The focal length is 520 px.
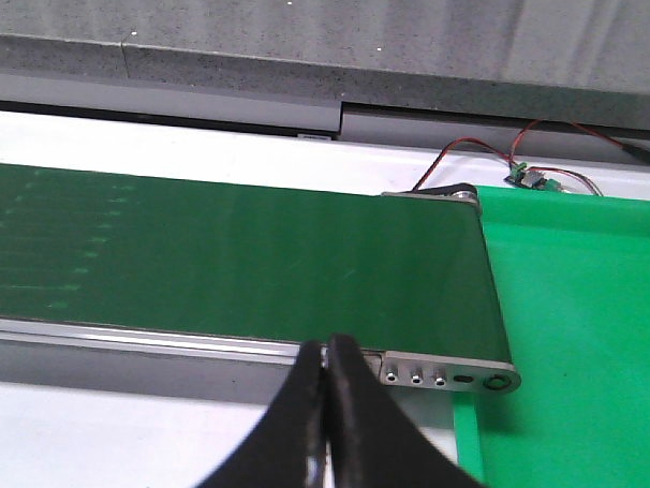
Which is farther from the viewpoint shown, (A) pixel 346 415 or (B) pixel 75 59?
(B) pixel 75 59

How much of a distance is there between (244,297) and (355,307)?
0.225 ft

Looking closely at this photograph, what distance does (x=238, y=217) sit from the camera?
1.216 ft

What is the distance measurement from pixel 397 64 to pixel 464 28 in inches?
4.84

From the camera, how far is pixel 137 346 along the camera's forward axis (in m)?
0.31

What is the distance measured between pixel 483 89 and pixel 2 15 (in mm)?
475

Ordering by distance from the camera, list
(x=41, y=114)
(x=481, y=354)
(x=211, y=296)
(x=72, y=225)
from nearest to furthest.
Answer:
(x=481, y=354) → (x=211, y=296) → (x=72, y=225) → (x=41, y=114)

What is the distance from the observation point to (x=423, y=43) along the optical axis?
1.720ft

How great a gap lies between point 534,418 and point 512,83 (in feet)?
0.96

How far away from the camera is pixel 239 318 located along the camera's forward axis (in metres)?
0.31

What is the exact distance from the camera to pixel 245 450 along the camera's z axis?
0.07 metres

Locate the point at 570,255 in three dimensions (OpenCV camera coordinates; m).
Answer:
(0.204, 0.010, 0.437)

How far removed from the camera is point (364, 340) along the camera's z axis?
11.98 inches

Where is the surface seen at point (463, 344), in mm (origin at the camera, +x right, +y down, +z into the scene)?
(80, 58, 302)

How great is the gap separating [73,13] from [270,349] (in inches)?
17.01

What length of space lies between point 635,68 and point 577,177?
12.0cm

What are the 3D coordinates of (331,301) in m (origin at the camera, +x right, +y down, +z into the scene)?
(0.004, 0.036, 0.322)

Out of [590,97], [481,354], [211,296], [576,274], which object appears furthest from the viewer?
[590,97]

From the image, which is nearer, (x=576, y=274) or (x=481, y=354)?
(x=481, y=354)

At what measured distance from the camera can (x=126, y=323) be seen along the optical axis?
1.007 ft

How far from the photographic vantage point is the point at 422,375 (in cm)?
30.3

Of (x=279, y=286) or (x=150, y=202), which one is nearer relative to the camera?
(x=279, y=286)

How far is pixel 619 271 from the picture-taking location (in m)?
0.42
